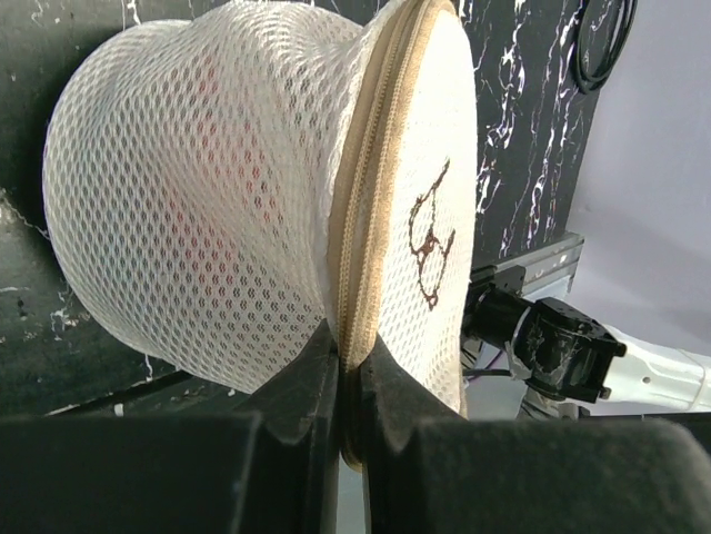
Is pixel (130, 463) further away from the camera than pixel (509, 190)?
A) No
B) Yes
A)
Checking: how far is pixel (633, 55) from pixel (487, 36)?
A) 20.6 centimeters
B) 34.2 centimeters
B)
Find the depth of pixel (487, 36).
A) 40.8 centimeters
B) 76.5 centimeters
A)
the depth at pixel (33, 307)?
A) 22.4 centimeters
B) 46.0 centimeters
A)
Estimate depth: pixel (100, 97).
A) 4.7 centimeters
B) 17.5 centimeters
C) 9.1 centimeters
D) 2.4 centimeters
B)
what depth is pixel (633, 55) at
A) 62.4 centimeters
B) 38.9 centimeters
A)
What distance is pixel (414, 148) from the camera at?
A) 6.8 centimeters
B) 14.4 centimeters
B)
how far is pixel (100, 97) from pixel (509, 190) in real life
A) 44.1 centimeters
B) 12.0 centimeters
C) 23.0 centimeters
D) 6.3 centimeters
A)
